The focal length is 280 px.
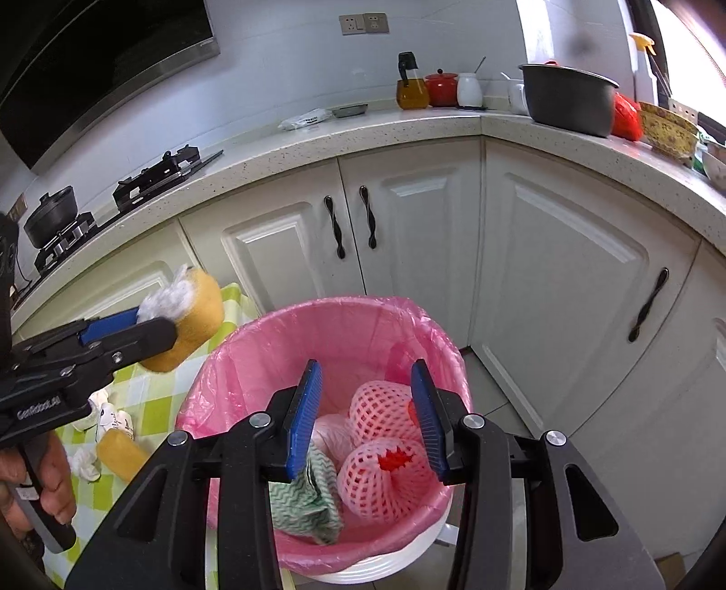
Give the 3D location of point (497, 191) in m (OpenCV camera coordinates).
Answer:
(0.272, -0.223, 0.498)

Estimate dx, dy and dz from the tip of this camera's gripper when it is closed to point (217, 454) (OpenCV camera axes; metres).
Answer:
(-0.044, 0.009, -0.064)

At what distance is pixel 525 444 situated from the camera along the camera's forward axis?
69 millimetres

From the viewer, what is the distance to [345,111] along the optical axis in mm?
748

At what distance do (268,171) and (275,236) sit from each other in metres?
0.130

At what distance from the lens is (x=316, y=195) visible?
45.7 centimetres

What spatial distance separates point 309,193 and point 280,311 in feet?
0.854

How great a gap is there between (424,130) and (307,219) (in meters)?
0.260

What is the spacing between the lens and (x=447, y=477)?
0.064 m

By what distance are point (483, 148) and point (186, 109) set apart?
93.5 centimetres

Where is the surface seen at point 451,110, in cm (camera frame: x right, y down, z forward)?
(21.9, -48.0, 56.3)

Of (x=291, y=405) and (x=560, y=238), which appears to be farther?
(x=560, y=238)

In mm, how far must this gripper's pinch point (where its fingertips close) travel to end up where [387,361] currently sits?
176

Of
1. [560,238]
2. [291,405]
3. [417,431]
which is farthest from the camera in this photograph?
[560,238]

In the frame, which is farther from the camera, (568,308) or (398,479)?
(568,308)

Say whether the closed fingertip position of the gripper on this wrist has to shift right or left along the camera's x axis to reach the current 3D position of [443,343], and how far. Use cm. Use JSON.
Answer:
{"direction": "right", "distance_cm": 6.0}

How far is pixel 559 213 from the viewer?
0.360m

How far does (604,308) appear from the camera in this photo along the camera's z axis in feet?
1.041

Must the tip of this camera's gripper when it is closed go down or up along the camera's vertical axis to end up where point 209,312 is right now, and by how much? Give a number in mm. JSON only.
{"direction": "up", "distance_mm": 30}

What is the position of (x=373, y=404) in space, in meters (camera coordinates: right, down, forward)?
(0.008, 0.098, 0.252)

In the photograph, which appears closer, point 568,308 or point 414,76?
point 568,308

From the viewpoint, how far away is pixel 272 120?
2.561 feet

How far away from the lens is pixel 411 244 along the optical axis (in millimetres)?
577

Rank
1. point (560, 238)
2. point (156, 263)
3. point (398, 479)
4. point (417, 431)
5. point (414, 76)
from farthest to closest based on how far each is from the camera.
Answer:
point (414, 76), point (156, 263), point (560, 238), point (417, 431), point (398, 479)

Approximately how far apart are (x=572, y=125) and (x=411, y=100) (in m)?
0.502

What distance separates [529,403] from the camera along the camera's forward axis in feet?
1.985

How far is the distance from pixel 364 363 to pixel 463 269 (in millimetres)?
446
